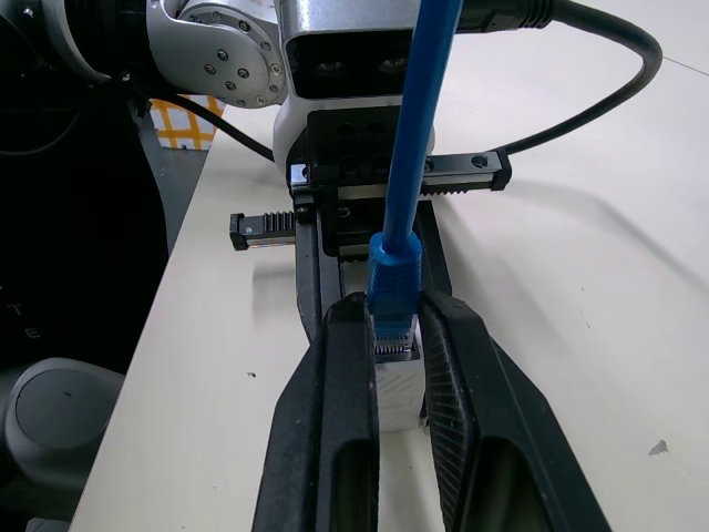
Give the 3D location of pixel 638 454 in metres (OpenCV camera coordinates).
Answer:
(0.097, 0.063, 0.143)

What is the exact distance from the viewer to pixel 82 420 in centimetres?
29.3

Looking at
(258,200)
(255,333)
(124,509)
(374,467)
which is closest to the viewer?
(374,467)

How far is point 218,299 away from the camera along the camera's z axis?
0.190 m

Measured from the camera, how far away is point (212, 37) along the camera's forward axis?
0.631 ft

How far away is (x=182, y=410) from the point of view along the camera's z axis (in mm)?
154

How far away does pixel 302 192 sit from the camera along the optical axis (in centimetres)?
14.3

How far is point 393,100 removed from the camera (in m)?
0.139

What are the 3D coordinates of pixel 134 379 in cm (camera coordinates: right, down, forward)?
(-8.0, 4.3, 16.3)

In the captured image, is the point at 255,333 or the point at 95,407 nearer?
the point at 255,333

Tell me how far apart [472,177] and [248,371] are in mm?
107

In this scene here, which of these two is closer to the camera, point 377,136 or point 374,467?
point 374,467

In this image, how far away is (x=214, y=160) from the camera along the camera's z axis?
0.274 metres

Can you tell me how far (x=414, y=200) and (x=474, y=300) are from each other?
12.7cm

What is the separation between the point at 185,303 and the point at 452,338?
0.146m

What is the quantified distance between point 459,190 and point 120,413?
0.466ft

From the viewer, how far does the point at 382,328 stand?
10.1cm

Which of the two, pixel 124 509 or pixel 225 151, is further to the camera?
pixel 225 151

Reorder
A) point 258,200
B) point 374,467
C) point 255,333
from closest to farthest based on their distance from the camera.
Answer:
point 374,467, point 255,333, point 258,200

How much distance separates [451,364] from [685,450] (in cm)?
13.0

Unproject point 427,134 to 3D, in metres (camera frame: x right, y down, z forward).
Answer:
(0.012, -0.020, 0.067)

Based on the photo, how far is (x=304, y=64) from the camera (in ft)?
0.370

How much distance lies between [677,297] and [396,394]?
0.500 feet
